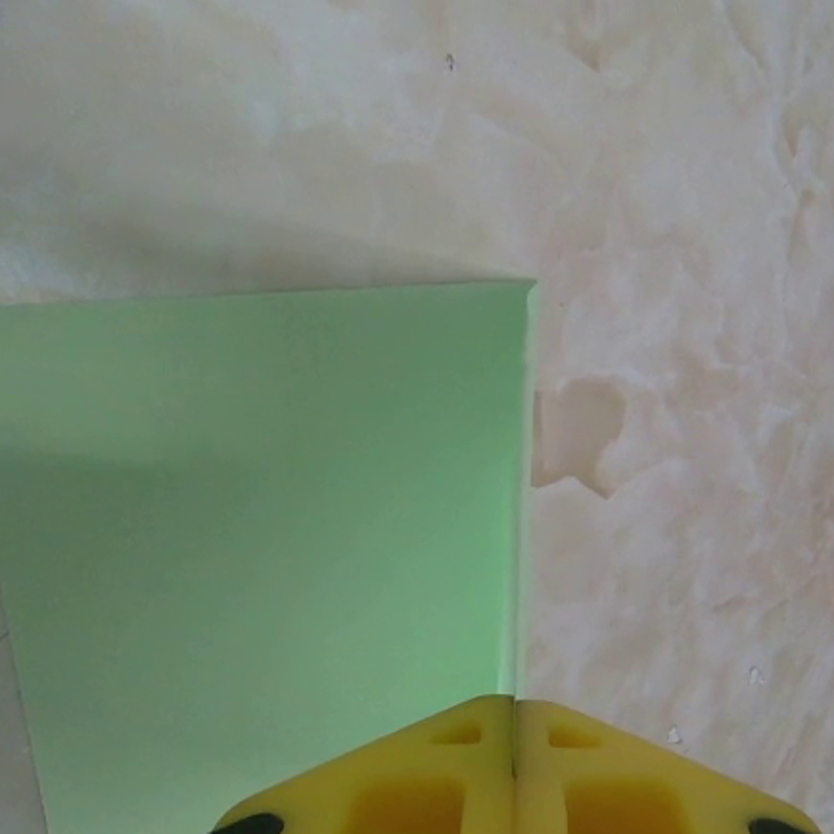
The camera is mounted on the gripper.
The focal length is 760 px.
Q1. Along the line the hand is pointing, how far ahead of the fingertips does the green paper near (255, 499) lie?
A1. 34 millimetres

Q2. Tell me whether the green paper near (255, 499) is left or right of the end effector.
A2. Left

